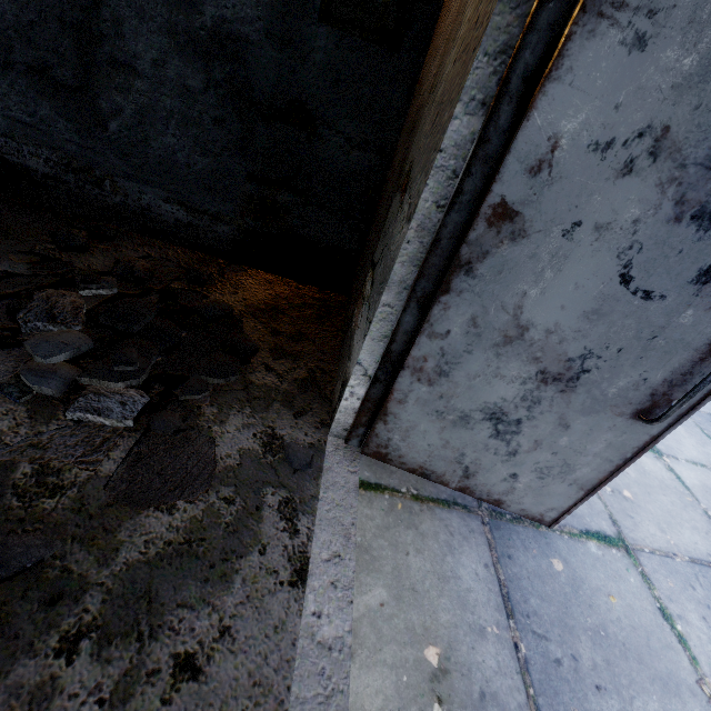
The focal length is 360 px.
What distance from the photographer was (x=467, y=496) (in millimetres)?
2158

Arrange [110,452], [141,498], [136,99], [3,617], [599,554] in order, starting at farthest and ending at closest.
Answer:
[136,99], [599,554], [110,452], [141,498], [3,617]

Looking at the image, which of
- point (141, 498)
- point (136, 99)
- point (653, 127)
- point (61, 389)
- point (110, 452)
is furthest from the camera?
point (136, 99)

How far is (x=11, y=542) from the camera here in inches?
48.8

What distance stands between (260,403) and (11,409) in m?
1.12

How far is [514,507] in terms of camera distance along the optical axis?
2004 millimetres

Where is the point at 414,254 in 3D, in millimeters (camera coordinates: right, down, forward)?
(238, -403, 1424)

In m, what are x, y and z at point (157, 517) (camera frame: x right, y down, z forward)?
(-0.82, 0.67, 1.46)

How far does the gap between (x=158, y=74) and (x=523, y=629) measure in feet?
13.4

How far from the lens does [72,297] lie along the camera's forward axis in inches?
87.3

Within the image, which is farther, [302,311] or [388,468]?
[302,311]

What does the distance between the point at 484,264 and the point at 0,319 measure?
102 inches

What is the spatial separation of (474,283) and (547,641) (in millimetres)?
1670

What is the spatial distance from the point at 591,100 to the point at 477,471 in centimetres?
163

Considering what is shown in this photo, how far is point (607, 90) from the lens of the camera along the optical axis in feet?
3.34

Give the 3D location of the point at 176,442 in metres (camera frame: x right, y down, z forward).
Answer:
(-0.88, 0.43, 1.74)

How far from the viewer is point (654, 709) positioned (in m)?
1.55

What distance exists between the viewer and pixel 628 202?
1.15 metres

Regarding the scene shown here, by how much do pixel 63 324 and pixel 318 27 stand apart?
8.21 feet

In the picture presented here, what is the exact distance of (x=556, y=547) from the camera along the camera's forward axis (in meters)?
2.06

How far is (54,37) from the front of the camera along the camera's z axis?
8.13ft

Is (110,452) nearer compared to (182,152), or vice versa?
(110,452)

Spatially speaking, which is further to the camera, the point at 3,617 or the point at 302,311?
the point at 302,311
